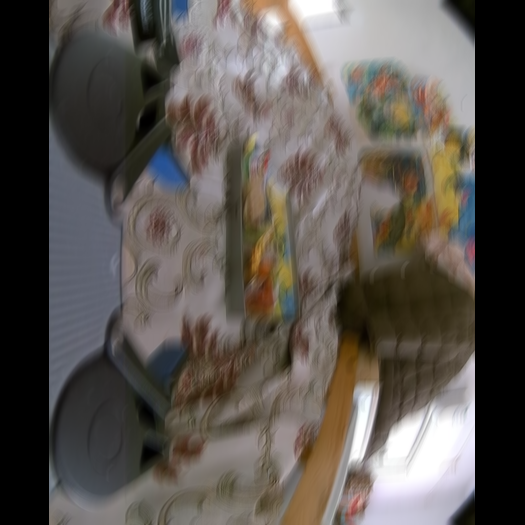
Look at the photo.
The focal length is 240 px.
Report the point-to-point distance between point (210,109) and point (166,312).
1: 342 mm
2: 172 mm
1
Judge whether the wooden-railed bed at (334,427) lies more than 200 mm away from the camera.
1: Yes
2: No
1
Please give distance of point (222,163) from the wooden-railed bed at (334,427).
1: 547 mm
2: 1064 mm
1
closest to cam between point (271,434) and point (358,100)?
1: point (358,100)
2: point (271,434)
2
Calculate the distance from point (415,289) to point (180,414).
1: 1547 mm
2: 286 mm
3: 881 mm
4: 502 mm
3
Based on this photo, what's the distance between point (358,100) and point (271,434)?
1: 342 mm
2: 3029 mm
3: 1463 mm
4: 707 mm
3
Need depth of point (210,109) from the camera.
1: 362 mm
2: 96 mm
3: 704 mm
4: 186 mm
1
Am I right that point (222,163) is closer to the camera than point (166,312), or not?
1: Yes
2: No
2
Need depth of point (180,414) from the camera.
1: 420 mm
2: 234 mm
2
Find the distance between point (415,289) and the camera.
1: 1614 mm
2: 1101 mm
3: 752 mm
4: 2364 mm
3
